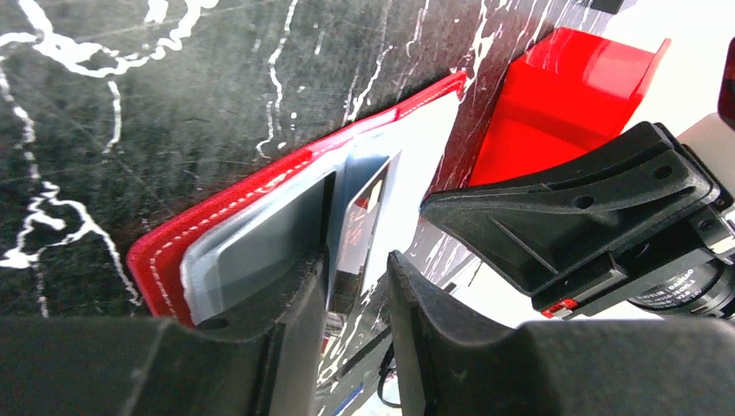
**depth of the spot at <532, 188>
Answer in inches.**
7.8 inches.

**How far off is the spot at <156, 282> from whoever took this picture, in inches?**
I'd estimate 3.6 inches.

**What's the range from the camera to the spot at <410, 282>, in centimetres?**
10.5 centimetres or so.

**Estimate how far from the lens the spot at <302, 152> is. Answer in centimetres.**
11.6 centimetres from the camera.

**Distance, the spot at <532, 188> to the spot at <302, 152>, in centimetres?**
Approximately 13.7 centimetres.

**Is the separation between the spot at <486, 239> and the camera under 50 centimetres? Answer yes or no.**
Yes.

